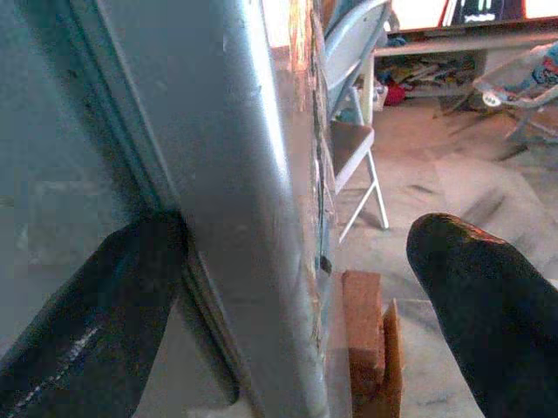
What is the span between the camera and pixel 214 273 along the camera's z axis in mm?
99

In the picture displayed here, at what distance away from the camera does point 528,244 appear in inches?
40.35

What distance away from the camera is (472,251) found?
0.076 metres

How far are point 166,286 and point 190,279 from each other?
2.2 centimetres

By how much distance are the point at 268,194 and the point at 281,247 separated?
1.7 cm

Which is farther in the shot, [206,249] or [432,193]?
[432,193]

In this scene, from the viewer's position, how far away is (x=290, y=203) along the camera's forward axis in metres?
0.088

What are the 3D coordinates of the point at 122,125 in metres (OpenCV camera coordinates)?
(-0.036, -0.019, 0.079)

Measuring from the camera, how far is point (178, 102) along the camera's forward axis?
70mm

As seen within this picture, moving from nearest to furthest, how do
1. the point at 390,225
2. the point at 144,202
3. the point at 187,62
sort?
the point at 187,62
the point at 144,202
the point at 390,225

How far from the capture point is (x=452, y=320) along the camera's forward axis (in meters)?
0.080

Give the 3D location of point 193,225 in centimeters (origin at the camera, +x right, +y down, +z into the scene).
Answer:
(-2.2, 0.4, 8.8)

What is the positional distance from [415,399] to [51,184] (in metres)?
0.901

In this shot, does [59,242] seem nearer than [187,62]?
No

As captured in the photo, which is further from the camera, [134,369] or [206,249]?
[206,249]

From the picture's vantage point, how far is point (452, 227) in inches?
3.50

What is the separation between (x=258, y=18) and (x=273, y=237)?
4.8 centimetres

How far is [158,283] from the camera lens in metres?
0.078

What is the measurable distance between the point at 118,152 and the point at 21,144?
2.1 cm

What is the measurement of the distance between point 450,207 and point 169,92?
1244 millimetres

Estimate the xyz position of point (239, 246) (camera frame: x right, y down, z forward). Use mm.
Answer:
(-11, 9, 91)

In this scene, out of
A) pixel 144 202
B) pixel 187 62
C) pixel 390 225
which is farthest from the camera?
pixel 390 225

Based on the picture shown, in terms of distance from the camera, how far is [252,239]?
0.089 metres
